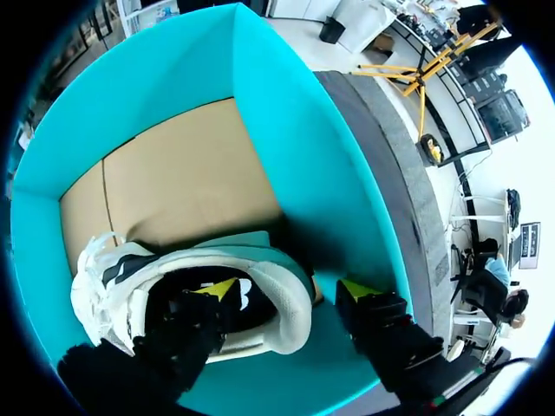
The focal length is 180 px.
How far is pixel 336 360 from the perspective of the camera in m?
0.102

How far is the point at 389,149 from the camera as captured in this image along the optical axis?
25.8cm

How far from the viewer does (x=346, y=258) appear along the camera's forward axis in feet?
0.362

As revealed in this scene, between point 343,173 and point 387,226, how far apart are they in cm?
3.1

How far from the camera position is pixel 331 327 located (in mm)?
146

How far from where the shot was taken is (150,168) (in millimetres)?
162

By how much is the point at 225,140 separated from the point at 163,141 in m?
0.081

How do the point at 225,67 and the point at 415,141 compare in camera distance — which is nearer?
the point at 225,67

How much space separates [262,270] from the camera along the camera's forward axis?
0.266ft

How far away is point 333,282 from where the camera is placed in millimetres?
149

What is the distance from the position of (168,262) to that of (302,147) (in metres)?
0.103

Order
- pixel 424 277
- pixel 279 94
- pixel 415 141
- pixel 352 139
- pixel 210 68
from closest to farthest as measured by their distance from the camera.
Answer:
1. pixel 352 139
2. pixel 279 94
3. pixel 210 68
4. pixel 424 277
5. pixel 415 141

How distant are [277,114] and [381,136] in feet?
0.740

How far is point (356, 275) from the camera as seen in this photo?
0.347ft

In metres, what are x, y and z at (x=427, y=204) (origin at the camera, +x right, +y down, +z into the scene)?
(0.262, -0.016, 0.272)

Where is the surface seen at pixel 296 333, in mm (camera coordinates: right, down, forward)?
(3, 60, 77)

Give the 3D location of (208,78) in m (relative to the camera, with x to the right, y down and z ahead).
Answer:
(-0.089, -0.148, 0.145)

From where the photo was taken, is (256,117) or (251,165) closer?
(256,117)

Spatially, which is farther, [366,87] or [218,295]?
[366,87]

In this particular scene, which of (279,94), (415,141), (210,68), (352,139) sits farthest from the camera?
(415,141)

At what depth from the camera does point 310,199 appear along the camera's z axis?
12.4cm

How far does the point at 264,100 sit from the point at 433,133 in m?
2.367

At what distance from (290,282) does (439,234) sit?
14.22 inches
